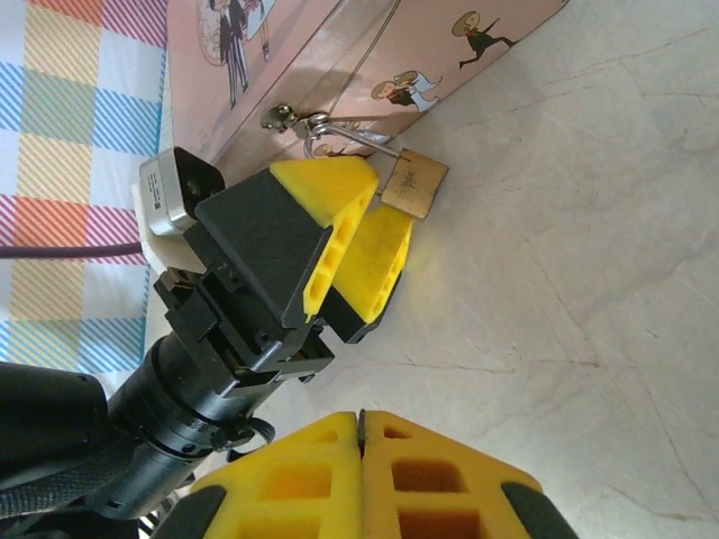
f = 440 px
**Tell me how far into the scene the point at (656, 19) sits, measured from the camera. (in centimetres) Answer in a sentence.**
The depth of the point at (656, 19) is 15.8 centimetres.

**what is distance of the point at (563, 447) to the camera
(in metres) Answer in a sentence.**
The distance between the lens and the point at (563, 447) is 0.178 metres.

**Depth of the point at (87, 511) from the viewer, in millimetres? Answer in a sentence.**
From where the picture was taken, the point at (87, 511) is about 207 millimetres away.

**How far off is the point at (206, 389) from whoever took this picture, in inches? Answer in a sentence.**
Looking through the camera, the point at (206, 389) is about 7.5 inches away.

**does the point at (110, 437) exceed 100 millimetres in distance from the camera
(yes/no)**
Yes.

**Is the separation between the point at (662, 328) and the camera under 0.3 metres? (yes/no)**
Yes.

